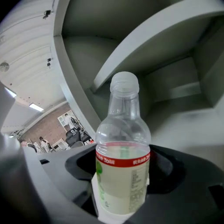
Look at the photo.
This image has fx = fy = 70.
Which lies at a shorter distance from the camera: the spot at <66, 74> or the bottle seen at <122, 166>? Tell me briefly.
The bottle seen at <122, 166> is nearer the lens.
Which lies at a shorter distance from the camera: the spot at <157, 77> or the spot at <173, 113>? Tell me briefly.
The spot at <173, 113> is nearer the lens.
Which lies at a shorter distance from the camera: the spot at <73, 98> or the spot at <77, 142>? Tell me briefly.
The spot at <73, 98> is nearer the lens.
Which lies at a shorter distance from the camera: the spot at <81, 99> or the spot at <161, 72>? Tell me briefly.
The spot at <81, 99> is nearer the lens.
Please compute the straight-line distance between the spot at <77, 142> and the bottle seen at <122, 166>. Roughly is fine. Tell me briefly.
Looks like 174 centimeters.
Between the spot at <173, 113> and the spot at <81, 99>, how far is it? Roughly is fine. Tell me briefly.
~31 centimeters
